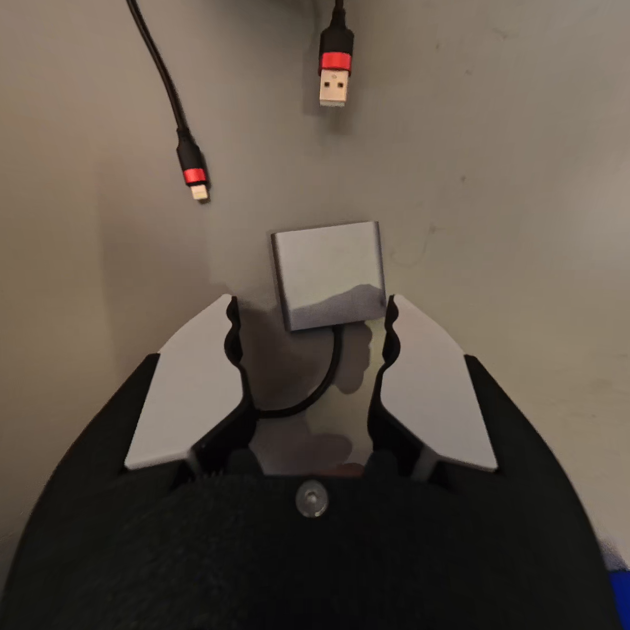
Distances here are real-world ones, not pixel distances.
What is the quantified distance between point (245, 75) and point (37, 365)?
0.184 metres

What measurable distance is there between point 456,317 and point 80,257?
21.2 cm

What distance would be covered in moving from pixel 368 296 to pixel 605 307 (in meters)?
0.164

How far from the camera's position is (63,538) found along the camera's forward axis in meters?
0.047

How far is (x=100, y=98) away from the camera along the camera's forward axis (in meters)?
0.128

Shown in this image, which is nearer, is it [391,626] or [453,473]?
[391,626]

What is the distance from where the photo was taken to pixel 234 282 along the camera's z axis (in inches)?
5.74

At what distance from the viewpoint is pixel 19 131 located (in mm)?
125

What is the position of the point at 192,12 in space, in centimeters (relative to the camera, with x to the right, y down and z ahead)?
(-5.9, -14.6, 12.8)

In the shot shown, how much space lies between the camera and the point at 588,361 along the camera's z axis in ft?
0.583

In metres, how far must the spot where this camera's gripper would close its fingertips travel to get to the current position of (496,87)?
0.157

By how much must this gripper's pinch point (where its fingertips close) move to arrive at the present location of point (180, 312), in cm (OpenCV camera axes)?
(-7.3, 0.8, 0.1)

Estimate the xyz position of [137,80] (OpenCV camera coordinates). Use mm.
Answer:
(-86, -114, 129)

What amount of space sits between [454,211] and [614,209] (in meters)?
0.107

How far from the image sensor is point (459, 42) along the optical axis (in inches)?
5.64

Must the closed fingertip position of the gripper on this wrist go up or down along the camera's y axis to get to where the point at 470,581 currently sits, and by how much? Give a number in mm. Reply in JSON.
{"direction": "down", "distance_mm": 50}

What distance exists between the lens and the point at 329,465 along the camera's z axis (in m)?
0.165

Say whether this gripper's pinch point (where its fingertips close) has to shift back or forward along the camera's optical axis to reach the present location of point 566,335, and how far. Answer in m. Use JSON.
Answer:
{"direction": "forward", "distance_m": 0.030}

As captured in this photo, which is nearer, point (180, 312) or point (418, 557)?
point (418, 557)

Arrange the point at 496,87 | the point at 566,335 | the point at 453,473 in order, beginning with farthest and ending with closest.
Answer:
the point at 566,335
the point at 496,87
the point at 453,473

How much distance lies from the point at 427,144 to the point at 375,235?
0.201 ft

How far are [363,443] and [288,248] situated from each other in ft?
0.415

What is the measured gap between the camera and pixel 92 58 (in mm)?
125

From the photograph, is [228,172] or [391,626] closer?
[391,626]

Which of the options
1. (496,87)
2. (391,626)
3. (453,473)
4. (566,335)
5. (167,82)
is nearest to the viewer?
(391,626)

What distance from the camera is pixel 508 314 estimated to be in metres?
0.167

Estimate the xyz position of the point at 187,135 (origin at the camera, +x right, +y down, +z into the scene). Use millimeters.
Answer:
(-63, -88, 130)
